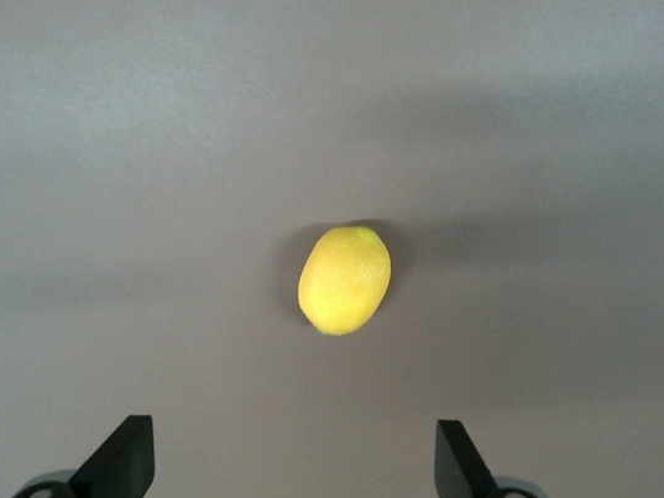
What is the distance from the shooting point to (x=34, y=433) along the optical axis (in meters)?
0.422

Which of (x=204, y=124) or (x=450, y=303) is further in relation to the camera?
(x=450, y=303)

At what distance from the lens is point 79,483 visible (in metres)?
0.113

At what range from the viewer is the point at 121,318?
0.392 m

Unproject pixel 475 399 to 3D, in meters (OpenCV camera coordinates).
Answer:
(0.127, 0.133, 0.421)

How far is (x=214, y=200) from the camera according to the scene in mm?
367

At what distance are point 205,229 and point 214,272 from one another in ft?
0.118

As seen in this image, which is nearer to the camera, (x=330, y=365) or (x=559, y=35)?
(x=559, y=35)

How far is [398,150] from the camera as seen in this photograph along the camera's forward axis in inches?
14.13

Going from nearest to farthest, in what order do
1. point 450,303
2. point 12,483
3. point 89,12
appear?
point 89,12 < point 450,303 < point 12,483

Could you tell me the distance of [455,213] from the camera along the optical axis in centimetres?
37.3

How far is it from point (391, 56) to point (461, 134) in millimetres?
76

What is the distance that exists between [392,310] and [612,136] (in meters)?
0.212

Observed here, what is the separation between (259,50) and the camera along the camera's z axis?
0.338 meters

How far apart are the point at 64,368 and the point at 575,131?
455mm

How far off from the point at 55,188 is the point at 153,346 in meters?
0.147

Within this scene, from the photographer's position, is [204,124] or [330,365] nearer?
[204,124]

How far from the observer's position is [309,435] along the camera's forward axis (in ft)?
1.404

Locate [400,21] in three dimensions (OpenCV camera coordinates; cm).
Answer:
(4.7, -15.7, 33.5)

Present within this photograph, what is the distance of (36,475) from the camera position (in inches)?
17.13

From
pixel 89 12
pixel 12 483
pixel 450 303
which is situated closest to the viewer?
pixel 89 12

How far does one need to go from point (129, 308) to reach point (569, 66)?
38.4 cm

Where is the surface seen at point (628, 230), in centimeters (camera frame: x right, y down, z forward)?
(23.5, -1.5, 38.0)
